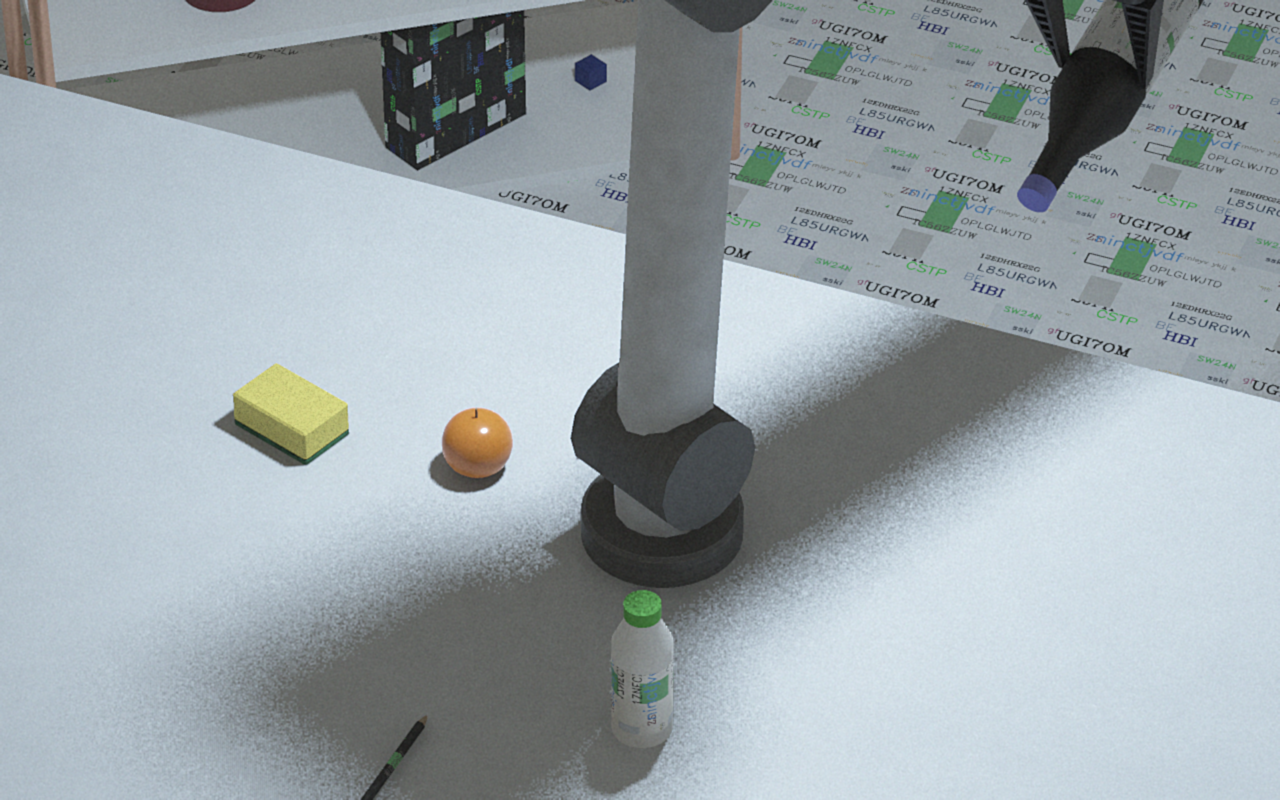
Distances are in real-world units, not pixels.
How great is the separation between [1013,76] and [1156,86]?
0.558ft

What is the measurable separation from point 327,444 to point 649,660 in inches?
18.41

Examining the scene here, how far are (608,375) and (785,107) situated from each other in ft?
5.346

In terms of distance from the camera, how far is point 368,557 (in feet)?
12.494

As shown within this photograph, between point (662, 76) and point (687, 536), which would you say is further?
point (687, 536)

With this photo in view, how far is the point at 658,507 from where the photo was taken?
371.3 cm

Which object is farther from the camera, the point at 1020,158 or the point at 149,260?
the point at 1020,158

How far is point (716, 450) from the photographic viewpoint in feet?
12.199

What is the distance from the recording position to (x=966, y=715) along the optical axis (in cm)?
366.4

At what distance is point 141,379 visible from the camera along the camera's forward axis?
398.6 cm

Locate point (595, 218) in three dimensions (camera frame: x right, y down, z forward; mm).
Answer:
(-51, -208, 5172)

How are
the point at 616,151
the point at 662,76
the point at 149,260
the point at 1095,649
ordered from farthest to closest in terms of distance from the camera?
the point at 616,151 > the point at 149,260 > the point at 1095,649 > the point at 662,76

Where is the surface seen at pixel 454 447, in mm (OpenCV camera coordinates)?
(-159, 41, 3854)

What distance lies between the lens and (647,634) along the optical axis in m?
3.567

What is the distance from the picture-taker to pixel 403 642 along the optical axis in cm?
372.9

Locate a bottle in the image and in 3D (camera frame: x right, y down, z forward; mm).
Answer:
[642, 673], at (2, 217, 3581)

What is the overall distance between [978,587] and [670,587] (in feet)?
0.847

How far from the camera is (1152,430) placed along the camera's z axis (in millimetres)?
3935
